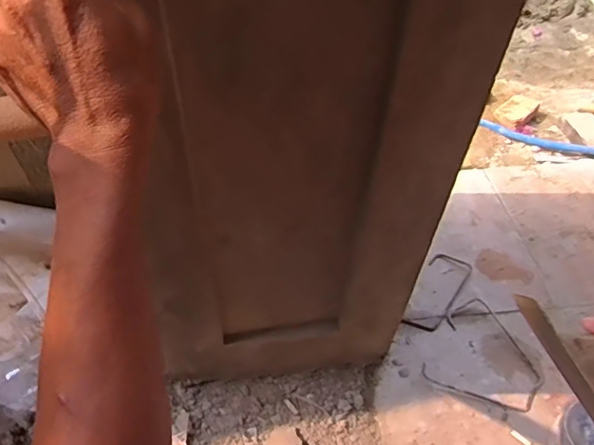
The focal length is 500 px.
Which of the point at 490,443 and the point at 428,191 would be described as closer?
the point at 428,191

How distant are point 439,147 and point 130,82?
300mm

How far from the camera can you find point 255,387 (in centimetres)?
77.6

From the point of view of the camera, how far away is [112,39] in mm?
259

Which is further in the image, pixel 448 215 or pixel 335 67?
pixel 448 215

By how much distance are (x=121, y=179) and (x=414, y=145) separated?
0.942 feet

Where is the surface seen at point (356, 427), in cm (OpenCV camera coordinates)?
(8.9, 30.9, 75.1)

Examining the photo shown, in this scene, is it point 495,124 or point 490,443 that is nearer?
point 490,443

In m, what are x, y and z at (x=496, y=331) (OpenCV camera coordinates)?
(0.346, 0.190, 0.865)

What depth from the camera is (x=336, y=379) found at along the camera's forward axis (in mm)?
796

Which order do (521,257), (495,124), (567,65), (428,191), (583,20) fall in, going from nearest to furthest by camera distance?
(428,191) → (521,257) → (495,124) → (567,65) → (583,20)

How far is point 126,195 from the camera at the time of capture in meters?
0.274

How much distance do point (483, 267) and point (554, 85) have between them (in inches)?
39.30

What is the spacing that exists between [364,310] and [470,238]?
0.445 meters

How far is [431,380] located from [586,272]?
409 mm

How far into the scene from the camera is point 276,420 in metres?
0.749

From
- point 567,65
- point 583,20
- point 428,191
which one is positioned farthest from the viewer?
point 583,20

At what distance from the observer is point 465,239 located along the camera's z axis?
3.359 feet

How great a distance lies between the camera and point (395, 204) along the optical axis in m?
0.532

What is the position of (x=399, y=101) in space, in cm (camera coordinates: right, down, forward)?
(8.8, -10.3, 42.4)

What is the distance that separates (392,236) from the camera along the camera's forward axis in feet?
1.875

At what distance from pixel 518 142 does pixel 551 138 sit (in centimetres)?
8.8

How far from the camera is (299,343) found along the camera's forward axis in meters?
0.738
